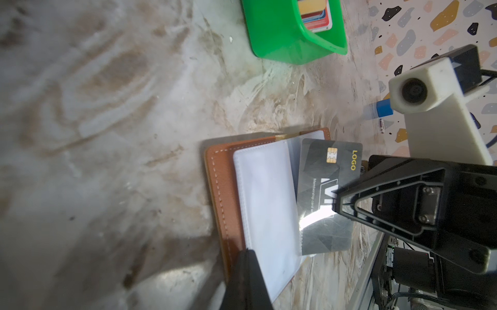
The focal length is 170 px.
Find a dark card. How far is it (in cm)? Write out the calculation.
Pixel: (330, 159)
Endpoints: (321, 252), (332, 140)
Size in the image = √((332 - 321)² + (252 - 140)²) = 113 px
Physical size ≈ 8.5 cm
Depth = focal length × physical size / size in the image = 170 × 8.5 / 113 = 12.8 cm
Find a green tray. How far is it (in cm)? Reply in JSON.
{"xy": [282, 40], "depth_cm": 10.9}
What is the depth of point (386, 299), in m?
0.305
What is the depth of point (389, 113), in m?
0.449
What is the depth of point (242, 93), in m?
0.118
